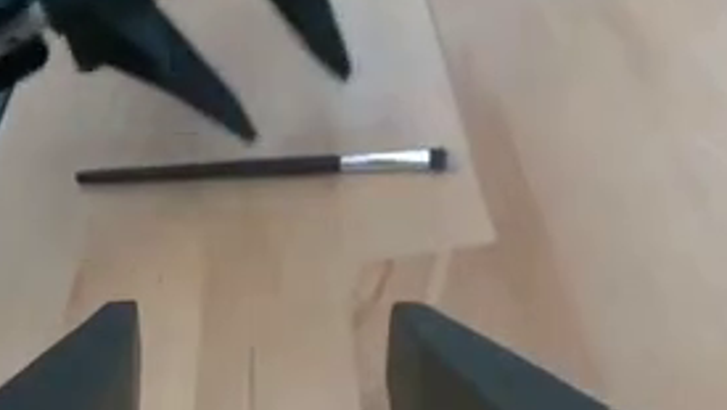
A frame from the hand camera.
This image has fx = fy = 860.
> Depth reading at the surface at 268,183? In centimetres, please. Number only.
30.9
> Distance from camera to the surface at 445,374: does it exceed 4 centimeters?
Yes
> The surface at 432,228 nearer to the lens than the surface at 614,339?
No
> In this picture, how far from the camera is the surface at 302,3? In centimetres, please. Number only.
30.1
